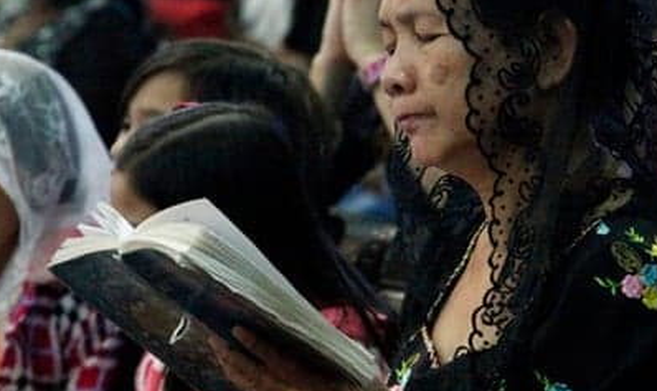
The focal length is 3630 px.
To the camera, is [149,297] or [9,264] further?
[9,264]

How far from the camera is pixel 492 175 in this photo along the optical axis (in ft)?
10.8

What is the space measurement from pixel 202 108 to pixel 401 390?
3.53 feet

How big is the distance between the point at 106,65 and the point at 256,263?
179 inches

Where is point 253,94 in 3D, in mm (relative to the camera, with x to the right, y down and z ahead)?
(-105, -141, 5083)

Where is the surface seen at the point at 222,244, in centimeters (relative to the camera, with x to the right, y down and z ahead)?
(-8, 4, 285)

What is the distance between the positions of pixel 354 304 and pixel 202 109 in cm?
34

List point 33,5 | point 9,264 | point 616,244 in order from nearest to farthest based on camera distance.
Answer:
point 616,244 → point 9,264 → point 33,5

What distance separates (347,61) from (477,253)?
2.54 metres

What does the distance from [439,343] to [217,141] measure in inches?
36.5

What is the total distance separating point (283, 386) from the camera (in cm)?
298

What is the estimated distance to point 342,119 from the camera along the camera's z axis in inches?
235

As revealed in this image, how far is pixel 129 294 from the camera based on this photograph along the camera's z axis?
10.7 feet

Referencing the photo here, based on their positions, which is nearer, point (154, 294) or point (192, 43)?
point (154, 294)

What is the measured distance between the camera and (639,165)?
3.25 metres

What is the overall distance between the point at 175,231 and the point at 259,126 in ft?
4.72

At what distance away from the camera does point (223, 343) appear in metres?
2.98

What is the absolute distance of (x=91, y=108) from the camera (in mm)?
7203

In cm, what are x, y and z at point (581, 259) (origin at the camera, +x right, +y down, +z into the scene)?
(22, 6, 314)

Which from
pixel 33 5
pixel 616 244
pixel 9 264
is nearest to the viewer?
pixel 616 244

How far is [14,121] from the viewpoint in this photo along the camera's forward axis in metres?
5.20

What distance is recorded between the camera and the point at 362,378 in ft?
9.63
